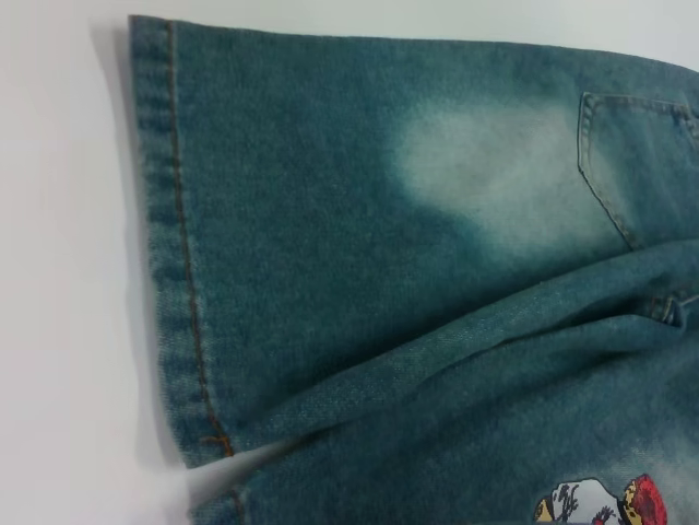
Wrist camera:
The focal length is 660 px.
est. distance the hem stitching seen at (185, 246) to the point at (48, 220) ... 0.046 m
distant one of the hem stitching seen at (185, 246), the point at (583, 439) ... the point at (583, 439)
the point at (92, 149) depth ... 0.248 m
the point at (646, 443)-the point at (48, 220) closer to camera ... the point at (48, 220)
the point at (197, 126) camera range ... 0.271 m
